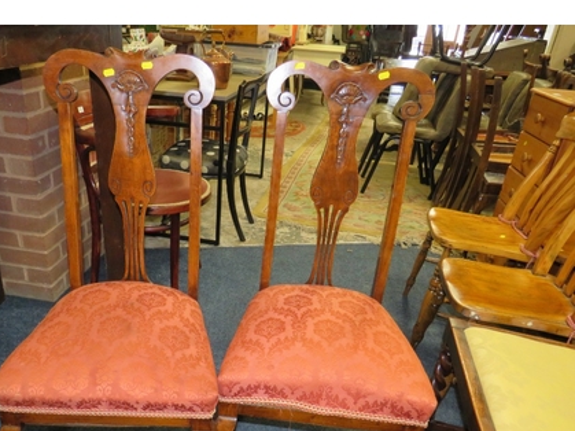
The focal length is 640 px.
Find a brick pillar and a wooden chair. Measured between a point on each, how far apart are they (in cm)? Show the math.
Brick pillar: at (25, 184), depth ≈ 199.5 cm
Wooden chair: at (115, 317), depth ≈ 137.1 cm
Difference in the image plane ≈ 55.2 cm
Depth difference = 199.5 − 137.1 = 62.4 cm
Straight-line distance = √(difference in the image plane² + depth difference²) = √(55.2² + 62.4²) = 83.3 cm
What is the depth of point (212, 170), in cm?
264.5
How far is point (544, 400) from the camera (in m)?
1.236
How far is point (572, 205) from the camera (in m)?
1.695
